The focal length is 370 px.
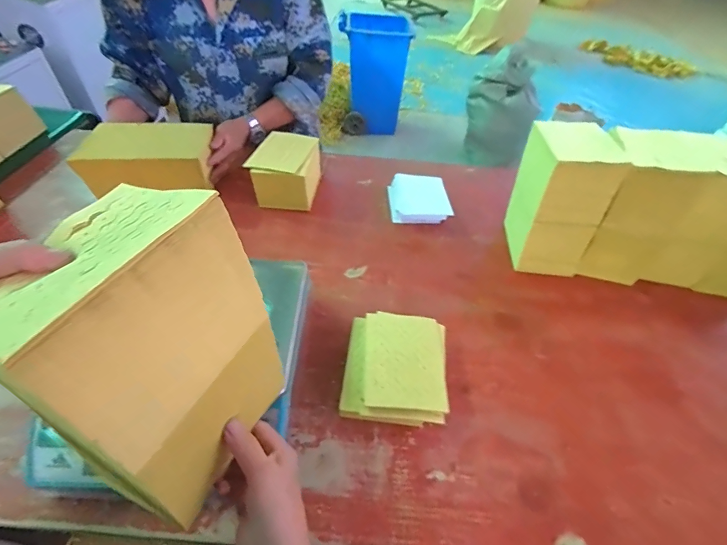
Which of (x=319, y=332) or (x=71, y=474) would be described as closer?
(x=71, y=474)

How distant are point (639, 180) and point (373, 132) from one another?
238.9cm

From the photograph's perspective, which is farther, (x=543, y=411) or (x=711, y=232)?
(x=711, y=232)

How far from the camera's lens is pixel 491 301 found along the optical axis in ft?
2.204

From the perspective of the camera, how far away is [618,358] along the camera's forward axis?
0.598 metres

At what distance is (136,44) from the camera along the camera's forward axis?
0.920 m

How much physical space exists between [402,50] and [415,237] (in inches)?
84.68

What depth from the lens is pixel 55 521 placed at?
0.440 m

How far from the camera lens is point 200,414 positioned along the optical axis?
0.313 metres

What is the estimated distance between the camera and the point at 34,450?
42.8 cm

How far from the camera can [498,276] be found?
2.346ft

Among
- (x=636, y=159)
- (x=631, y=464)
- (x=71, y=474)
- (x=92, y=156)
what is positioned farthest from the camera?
(x=92, y=156)

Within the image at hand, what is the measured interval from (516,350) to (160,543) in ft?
1.800

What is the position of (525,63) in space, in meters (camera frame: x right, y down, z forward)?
(0.994, -1.282, 2.266)

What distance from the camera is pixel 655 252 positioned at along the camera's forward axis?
661 mm

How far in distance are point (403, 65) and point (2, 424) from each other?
8.775ft

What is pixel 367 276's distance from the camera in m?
0.718

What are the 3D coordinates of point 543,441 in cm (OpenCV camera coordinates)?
(25.2, 23.7, 50.4)

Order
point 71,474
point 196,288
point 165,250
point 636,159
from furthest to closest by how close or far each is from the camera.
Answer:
1. point 636,159
2. point 71,474
3. point 196,288
4. point 165,250

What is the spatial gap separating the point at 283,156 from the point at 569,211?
58.2 centimetres

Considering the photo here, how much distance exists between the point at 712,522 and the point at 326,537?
18.87 inches

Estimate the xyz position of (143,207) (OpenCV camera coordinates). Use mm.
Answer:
(-176, -52, 305)

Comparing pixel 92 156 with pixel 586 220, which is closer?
pixel 586 220
